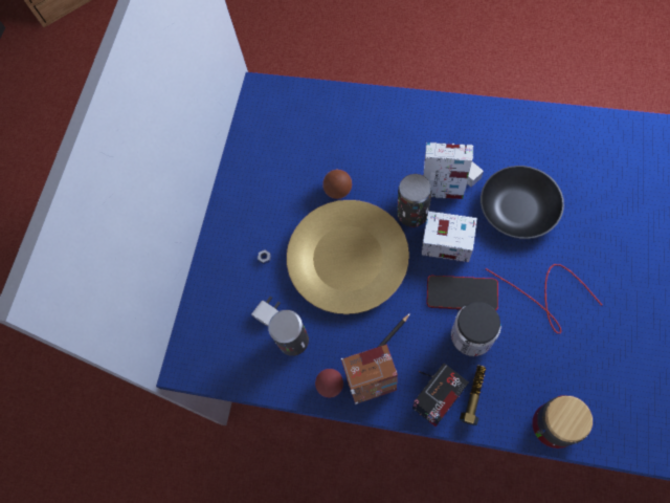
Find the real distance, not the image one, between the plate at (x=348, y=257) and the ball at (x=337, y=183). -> Approximately 16cm
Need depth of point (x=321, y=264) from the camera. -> Approximately 136cm
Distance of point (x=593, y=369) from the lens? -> Approximately 123cm
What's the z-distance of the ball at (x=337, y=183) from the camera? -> Approximately 137cm
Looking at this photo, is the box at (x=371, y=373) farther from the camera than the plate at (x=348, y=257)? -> No
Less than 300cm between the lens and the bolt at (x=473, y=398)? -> Yes
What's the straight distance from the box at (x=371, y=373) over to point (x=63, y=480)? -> Approximately 124cm
